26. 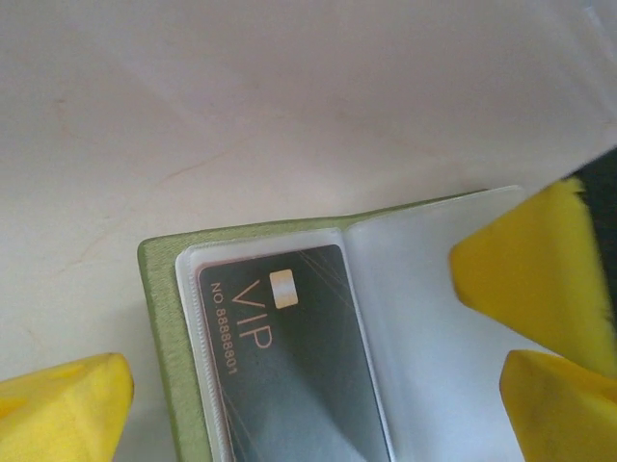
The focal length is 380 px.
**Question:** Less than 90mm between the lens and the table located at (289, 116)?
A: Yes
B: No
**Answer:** B

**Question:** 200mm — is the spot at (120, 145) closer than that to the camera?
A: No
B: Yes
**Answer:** B

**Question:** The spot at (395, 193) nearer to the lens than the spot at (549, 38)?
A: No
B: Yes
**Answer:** B

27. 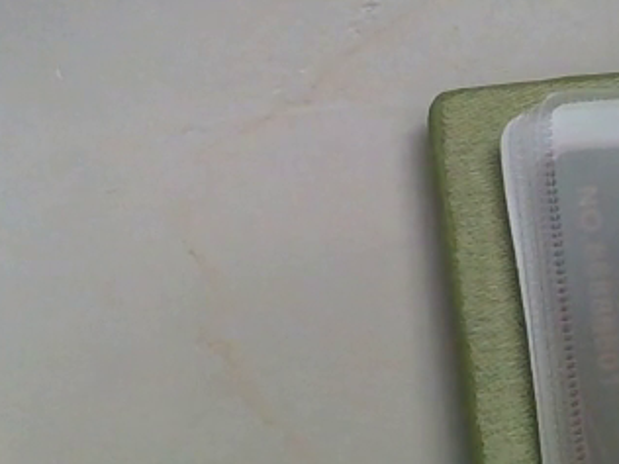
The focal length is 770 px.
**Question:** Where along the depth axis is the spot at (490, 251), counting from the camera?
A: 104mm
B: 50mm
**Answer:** A

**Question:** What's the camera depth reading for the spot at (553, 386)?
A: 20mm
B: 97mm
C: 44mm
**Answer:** B

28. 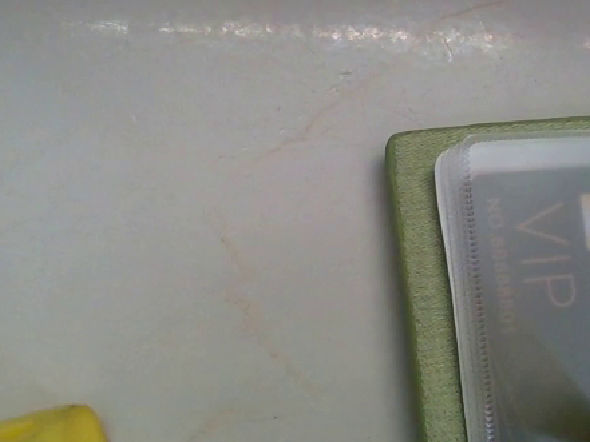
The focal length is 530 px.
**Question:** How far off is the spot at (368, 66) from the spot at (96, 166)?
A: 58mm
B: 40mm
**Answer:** A

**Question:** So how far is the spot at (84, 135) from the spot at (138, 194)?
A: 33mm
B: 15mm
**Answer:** B

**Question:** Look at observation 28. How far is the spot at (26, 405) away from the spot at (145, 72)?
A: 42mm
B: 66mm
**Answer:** B

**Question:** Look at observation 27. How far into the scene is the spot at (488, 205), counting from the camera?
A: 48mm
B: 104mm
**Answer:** B

